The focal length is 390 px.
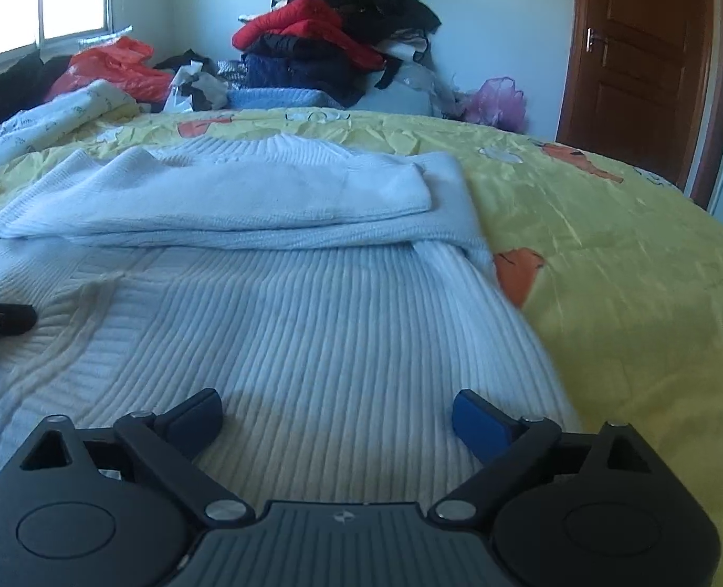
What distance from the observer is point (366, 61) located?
61.63 inches

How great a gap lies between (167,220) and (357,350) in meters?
0.164

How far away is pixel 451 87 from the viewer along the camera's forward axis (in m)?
1.874

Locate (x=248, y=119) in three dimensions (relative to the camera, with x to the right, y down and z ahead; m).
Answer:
(-0.184, -0.290, 0.588)

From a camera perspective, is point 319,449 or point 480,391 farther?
point 480,391

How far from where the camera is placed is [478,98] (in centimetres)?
174.5

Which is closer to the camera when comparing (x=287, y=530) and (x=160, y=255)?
(x=287, y=530)

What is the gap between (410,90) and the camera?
160.9 centimetres

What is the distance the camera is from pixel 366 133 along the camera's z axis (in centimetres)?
48.2

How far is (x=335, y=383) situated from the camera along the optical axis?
0.505 feet

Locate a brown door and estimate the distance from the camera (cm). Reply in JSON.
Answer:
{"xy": [636, 59], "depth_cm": 146.8}

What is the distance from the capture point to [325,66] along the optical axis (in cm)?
144.8

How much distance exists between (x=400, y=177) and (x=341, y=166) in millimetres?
68

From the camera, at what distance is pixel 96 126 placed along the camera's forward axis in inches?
22.14

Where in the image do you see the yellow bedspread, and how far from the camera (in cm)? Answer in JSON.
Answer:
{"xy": [636, 269], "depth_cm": 25.2}

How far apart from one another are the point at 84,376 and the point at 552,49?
2372mm

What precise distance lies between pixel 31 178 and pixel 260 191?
412 mm

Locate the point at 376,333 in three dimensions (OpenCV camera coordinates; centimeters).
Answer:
(0.7, 1.8, 17.9)

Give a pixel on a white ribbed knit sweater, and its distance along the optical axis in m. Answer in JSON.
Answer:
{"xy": [269, 321], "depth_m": 0.182}
